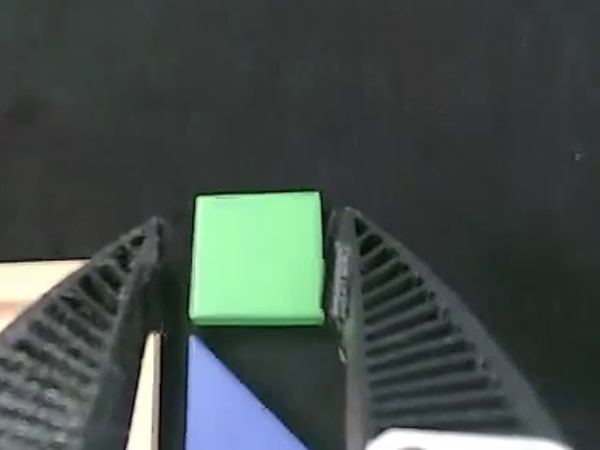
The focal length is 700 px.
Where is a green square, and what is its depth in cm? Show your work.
Location: (256, 258)
Endpoints: (257, 193), (257, 325)
Size in the image = 325 − 193 = 132 px
Actual size ≈ 3.6 cm
Distance from the camera = focal length × actual size ÷ size in the image = 700 × 3.6 ÷ 132 = 19.1 cm
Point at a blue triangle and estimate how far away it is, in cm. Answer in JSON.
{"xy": [237, 447], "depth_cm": 17.4}
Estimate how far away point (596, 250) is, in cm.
19.4
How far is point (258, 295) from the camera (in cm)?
18.5
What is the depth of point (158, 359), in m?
0.189
